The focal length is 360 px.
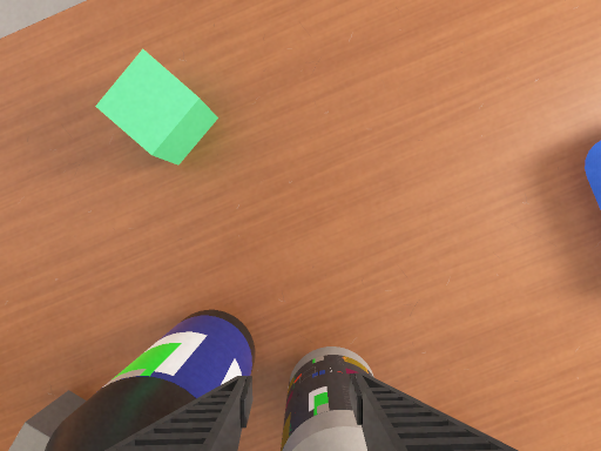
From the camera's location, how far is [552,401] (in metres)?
0.252

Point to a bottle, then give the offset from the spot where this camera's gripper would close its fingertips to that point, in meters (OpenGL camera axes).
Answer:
(160, 382), offset (-0.058, -0.009, -0.025)

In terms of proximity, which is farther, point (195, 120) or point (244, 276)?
point (244, 276)

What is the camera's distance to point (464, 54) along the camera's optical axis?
0.806 feet

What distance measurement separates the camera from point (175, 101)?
0.208 metres

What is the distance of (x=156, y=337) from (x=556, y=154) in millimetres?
307

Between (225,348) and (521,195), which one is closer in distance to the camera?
(225,348)

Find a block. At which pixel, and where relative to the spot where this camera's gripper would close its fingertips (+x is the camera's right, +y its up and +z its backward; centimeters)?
[46, 423], offset (-16.0, -7.0, -10.4)

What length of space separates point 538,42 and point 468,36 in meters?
0.047

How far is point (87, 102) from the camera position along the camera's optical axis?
0.829 ft

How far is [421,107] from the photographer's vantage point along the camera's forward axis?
0.812 ft

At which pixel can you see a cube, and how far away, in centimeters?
(156, 109), 20.8 centimeters

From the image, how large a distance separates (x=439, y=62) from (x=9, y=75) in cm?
30.0

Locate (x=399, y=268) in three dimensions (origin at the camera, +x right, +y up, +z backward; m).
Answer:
(0.069, -0.030, -0.251)

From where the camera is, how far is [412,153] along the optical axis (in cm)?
24.9

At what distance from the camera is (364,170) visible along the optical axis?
250 mm

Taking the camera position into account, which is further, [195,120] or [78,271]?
[78,271]

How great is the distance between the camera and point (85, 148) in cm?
25.4

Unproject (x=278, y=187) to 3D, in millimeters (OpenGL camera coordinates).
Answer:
(-15, 27, -251)

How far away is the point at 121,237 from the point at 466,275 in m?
0.244
